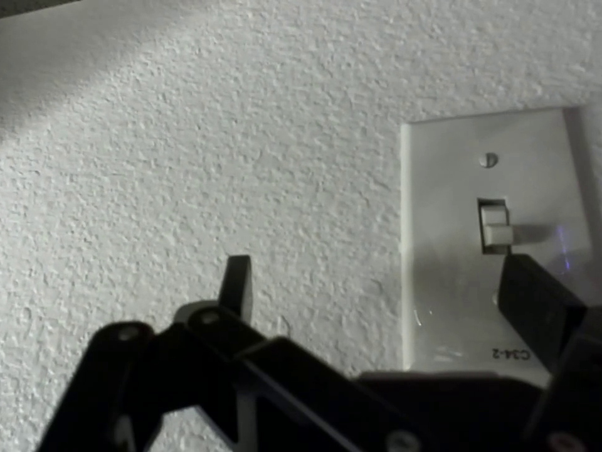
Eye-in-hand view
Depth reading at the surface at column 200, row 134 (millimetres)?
245

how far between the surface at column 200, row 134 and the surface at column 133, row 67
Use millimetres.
85

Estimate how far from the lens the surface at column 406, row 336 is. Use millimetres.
167

